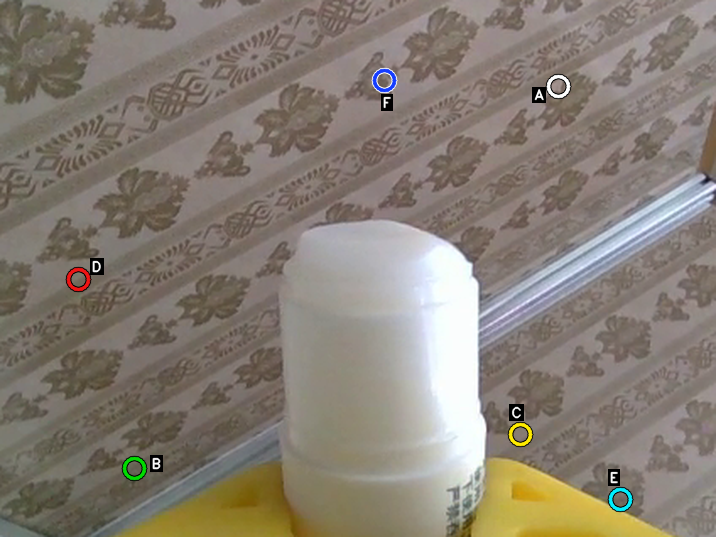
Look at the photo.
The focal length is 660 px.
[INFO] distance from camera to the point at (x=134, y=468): 754 millimetres
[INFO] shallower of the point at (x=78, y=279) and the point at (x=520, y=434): the point at (x=78, y=279)
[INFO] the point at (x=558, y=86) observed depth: 651 millimetres
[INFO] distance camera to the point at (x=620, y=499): 732 millimetres
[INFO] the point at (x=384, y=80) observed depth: 543 millimetres
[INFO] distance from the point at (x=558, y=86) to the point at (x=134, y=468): 621 millimetres
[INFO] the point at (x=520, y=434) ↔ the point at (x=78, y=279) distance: 534 millimetres
